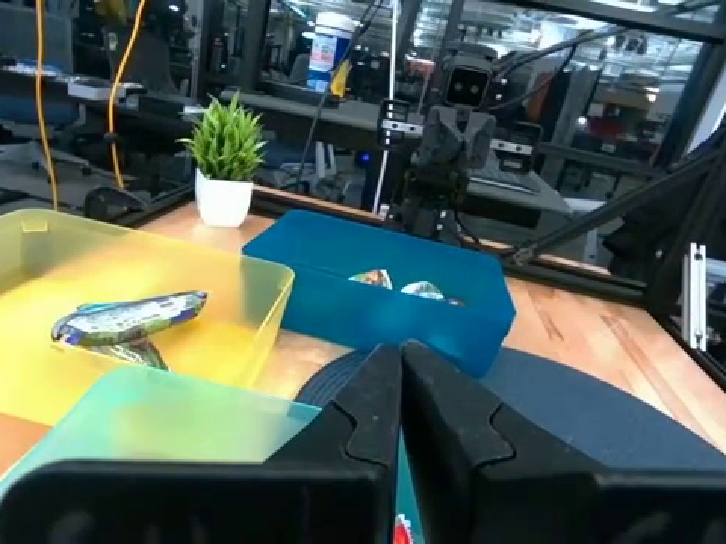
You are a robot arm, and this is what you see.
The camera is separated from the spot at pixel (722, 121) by 67.1 cm.
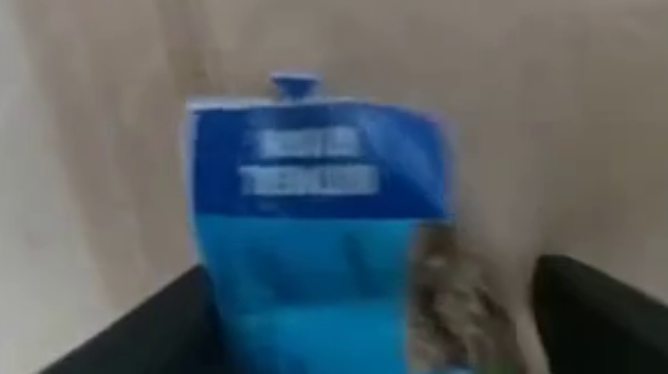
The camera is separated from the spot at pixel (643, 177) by 9.5 cm.
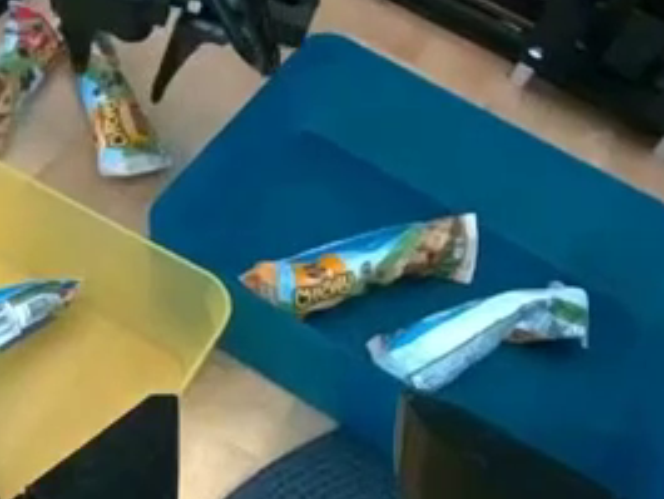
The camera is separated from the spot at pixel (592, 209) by 47.6 cm.
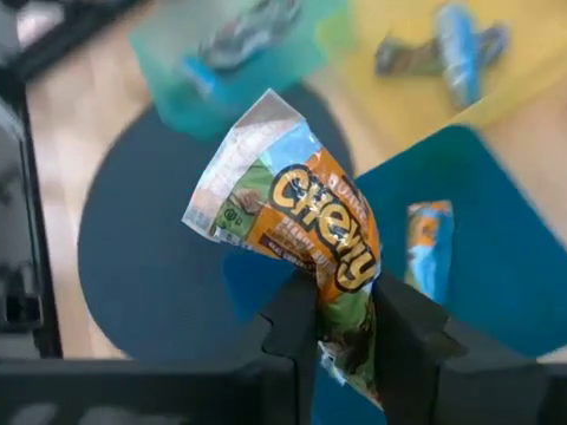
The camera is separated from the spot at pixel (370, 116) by 43.2 cm.
